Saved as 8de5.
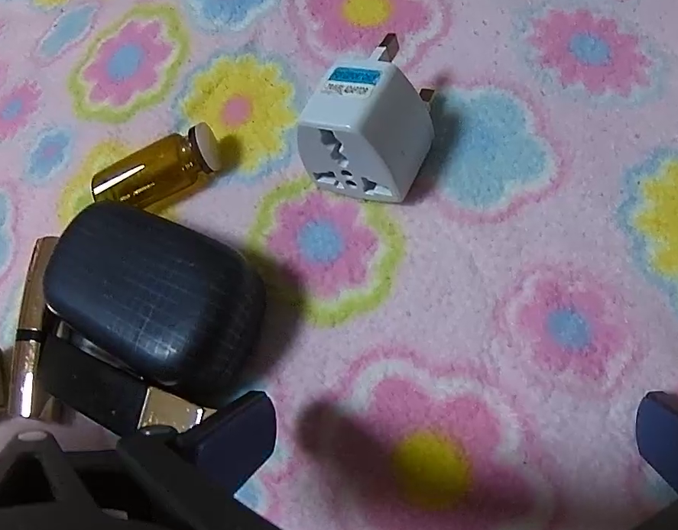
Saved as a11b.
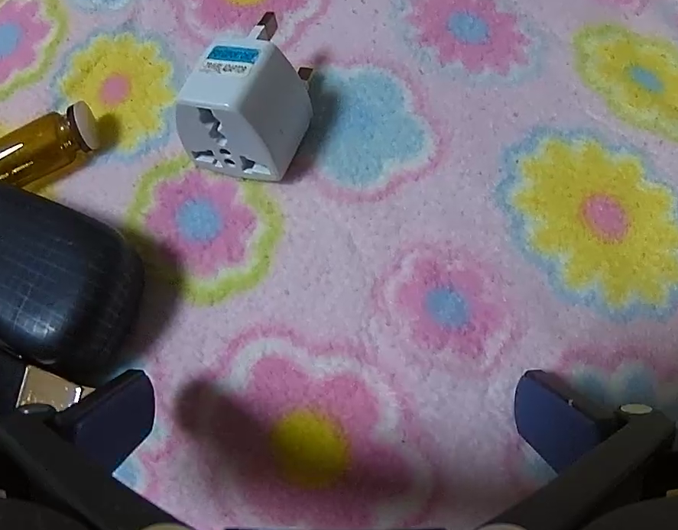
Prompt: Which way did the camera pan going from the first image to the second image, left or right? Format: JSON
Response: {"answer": "right"}

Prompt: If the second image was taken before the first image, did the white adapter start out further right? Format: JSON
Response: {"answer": "no"}

